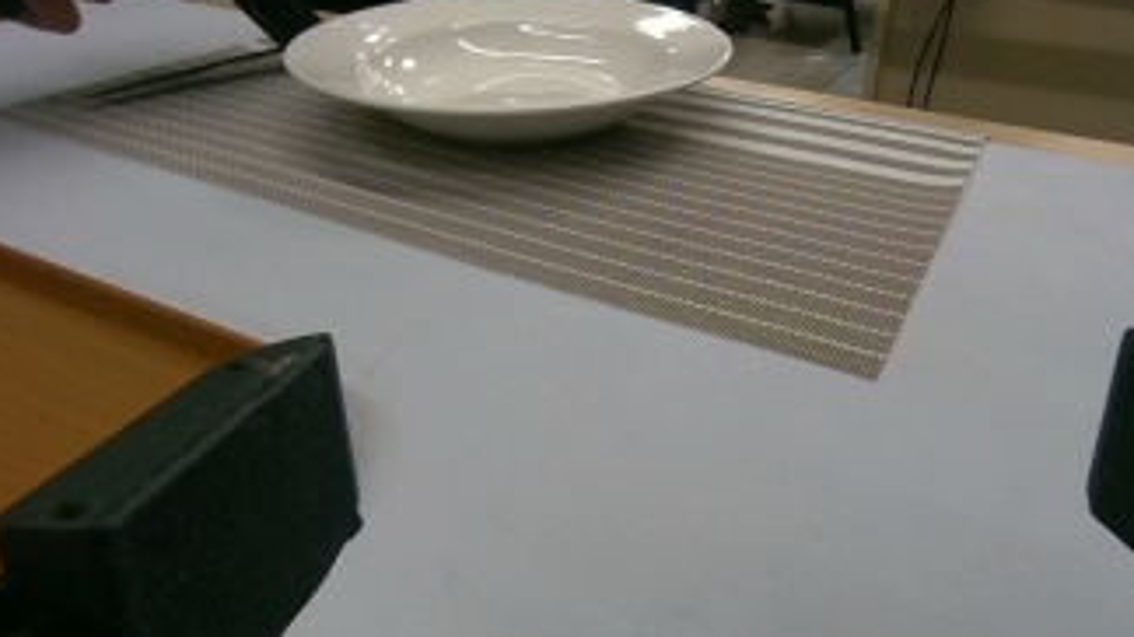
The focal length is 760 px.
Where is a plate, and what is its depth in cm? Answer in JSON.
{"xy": [495, 68], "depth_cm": 42.7}
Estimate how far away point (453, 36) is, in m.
0.43
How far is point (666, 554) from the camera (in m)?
0.17
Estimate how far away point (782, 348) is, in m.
0.23
